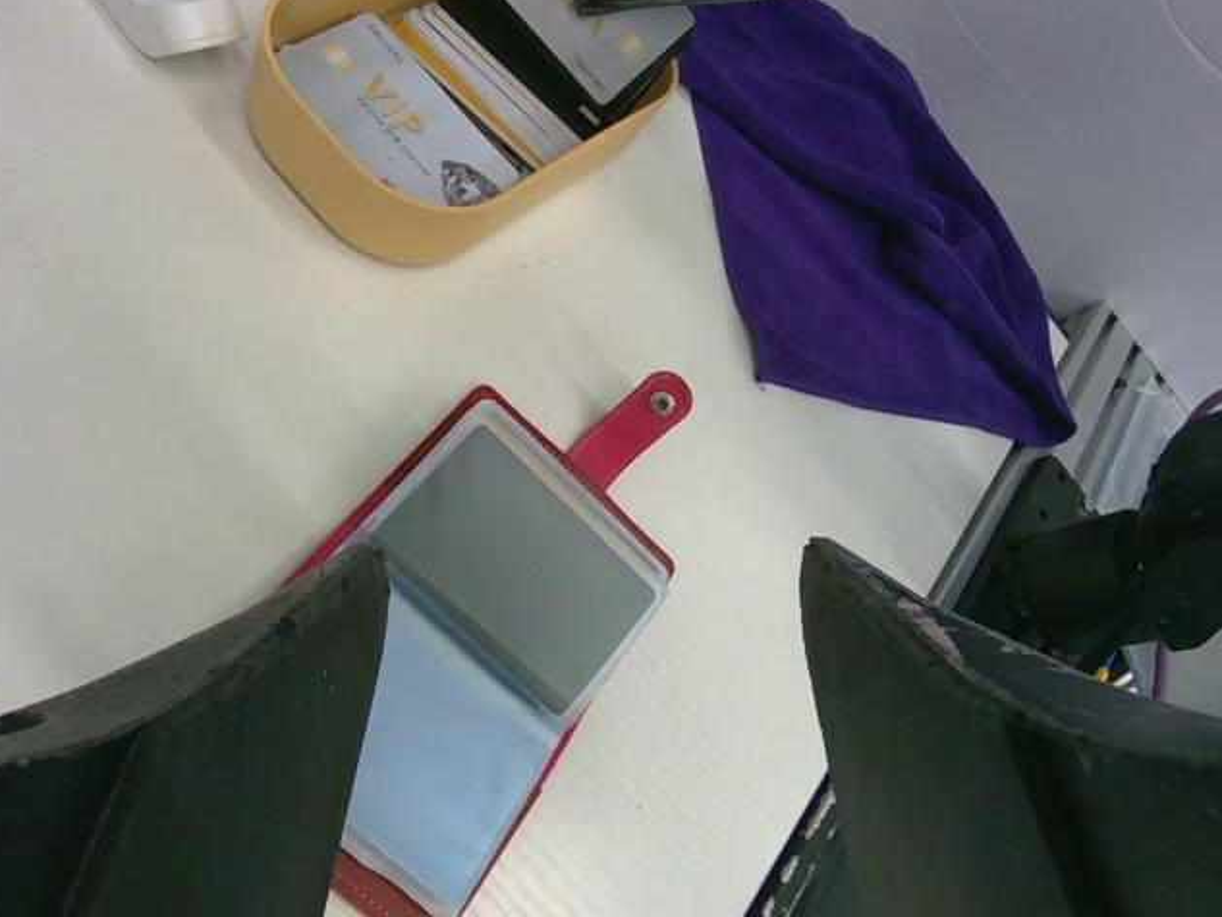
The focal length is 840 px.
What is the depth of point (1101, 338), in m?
0.61
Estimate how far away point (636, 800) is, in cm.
28.7
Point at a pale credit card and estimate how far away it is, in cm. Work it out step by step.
Position in the image: (352, 68)
Opposite edges: (319, 34), (472, 203)
Size in pixels = sqrt((472 - 319)^2 + (203 - 34)^2) = 228 px
Real size ≈ 7.9 cm
Depth = focal length * real size / size in pixels = 840 * 7.9 / 228 = 29.1 cm
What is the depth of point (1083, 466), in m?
0.52
